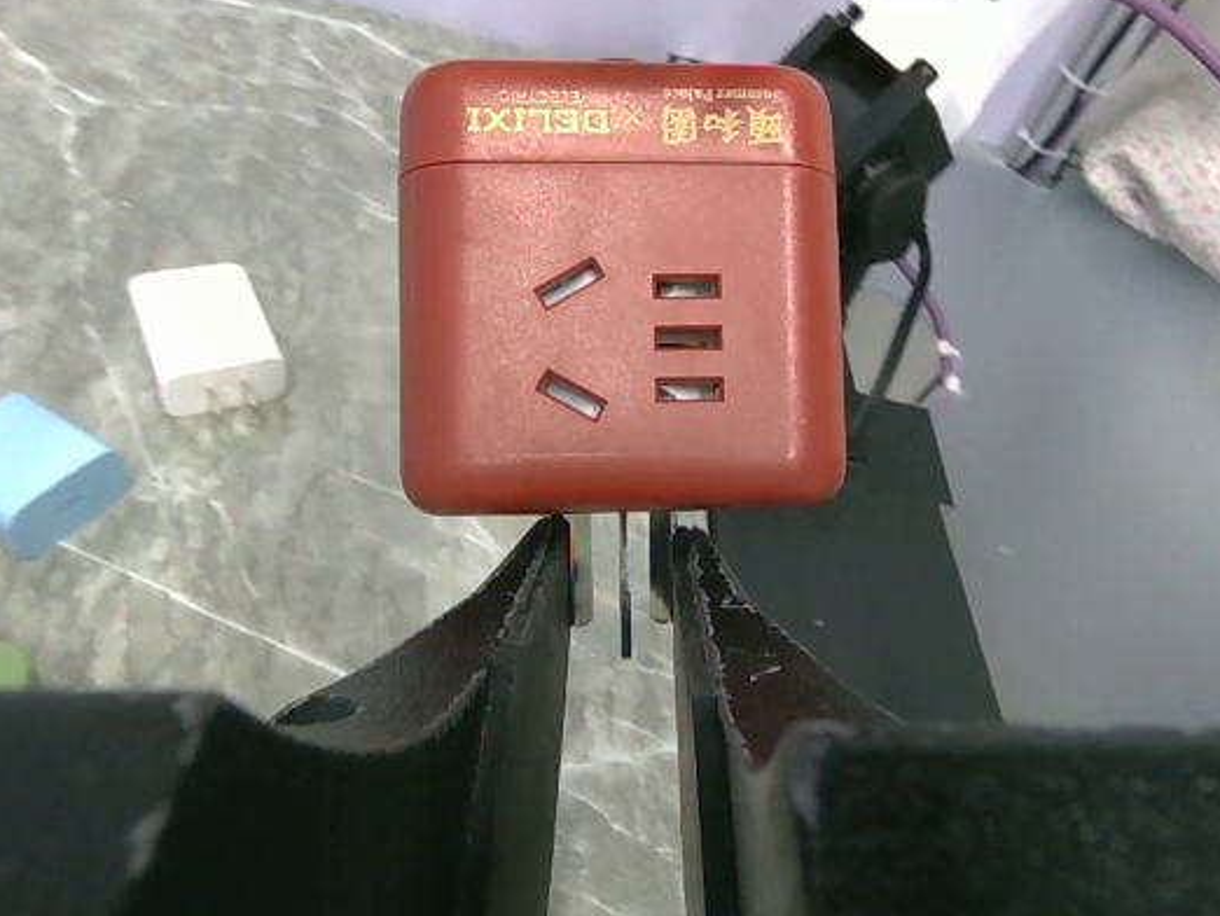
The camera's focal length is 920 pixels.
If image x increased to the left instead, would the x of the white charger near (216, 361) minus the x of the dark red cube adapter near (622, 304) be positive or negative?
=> positive
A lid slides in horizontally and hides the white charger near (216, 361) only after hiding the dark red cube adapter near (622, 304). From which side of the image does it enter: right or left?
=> right
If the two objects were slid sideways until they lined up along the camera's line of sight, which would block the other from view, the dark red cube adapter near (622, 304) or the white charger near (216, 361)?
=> the dark red cube adapter
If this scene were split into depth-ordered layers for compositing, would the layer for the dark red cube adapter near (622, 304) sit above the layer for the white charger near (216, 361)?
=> yes
